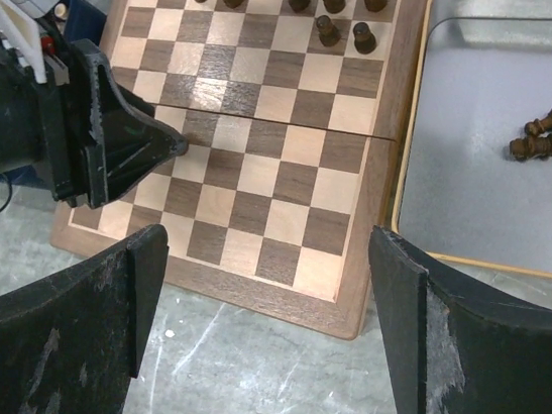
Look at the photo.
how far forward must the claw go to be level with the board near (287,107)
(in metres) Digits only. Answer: 0.183
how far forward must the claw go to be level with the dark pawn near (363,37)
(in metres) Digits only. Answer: 0.194
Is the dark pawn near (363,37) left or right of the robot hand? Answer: right
